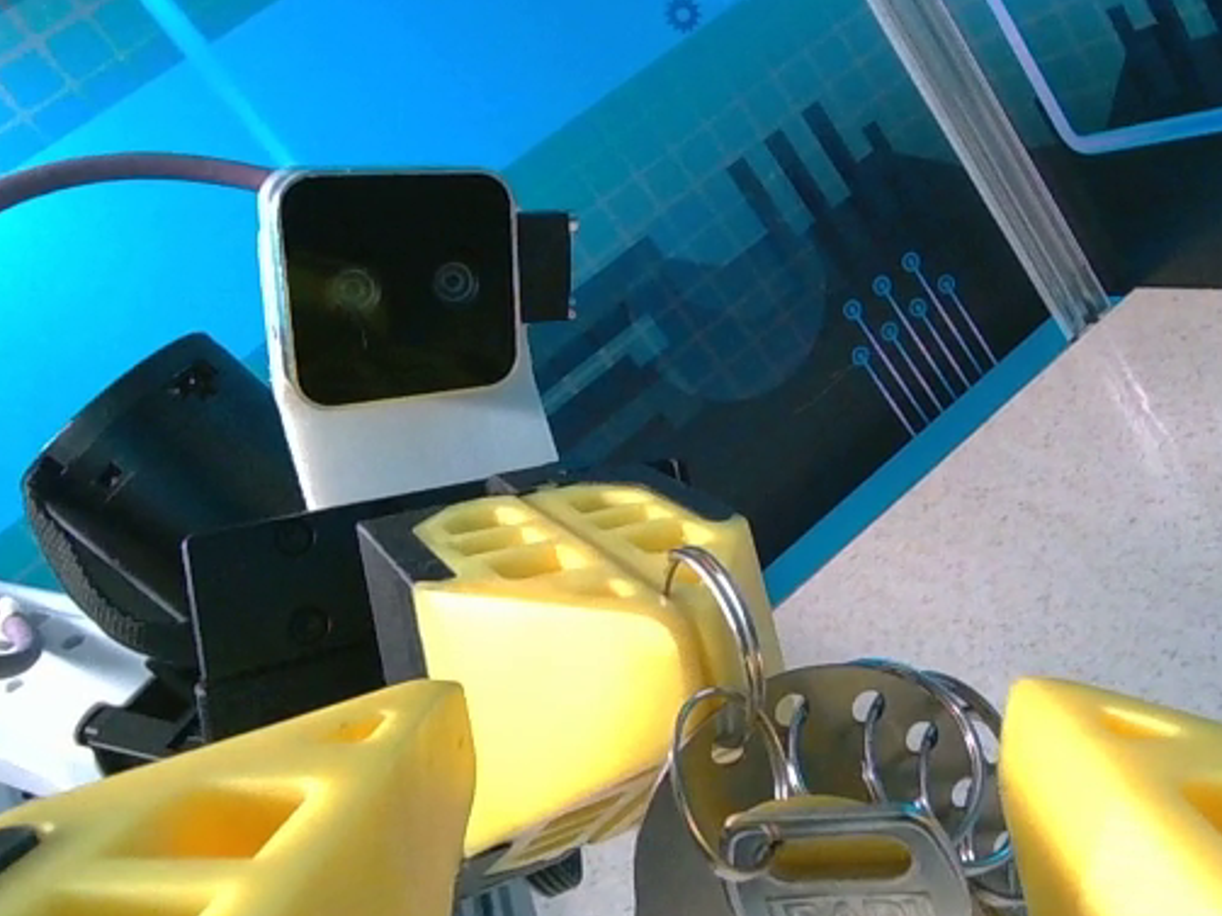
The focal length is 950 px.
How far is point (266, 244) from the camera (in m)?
0.166
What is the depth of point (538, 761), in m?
0.114
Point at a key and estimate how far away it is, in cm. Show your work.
Location: (858, 873)
Edges: (761, 871), (960, 871)
Apparent span = 960 − 761 = 199 px
Physical span ≈ 2.1 cm
Distance = focal length × physical span / apparent span = 950 × 2.1 / 199 = 10.0 cm
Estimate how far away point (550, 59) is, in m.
0.761
